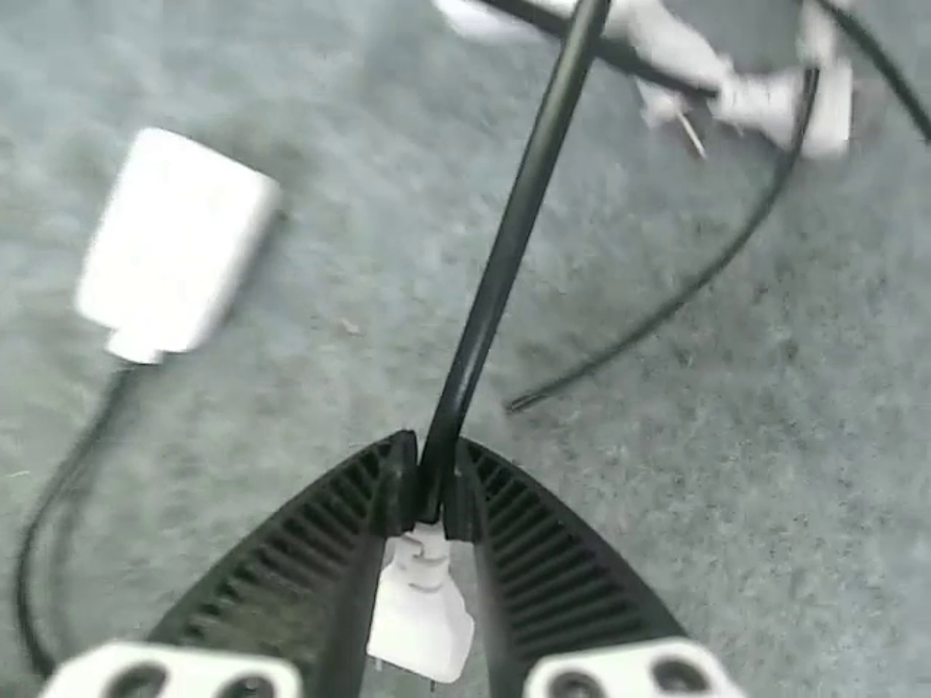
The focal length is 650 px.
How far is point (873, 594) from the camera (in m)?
0.220
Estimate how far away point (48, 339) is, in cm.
17.7
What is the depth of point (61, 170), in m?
0.170
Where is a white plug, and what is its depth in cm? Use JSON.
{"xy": [189, 211], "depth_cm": 15.6}
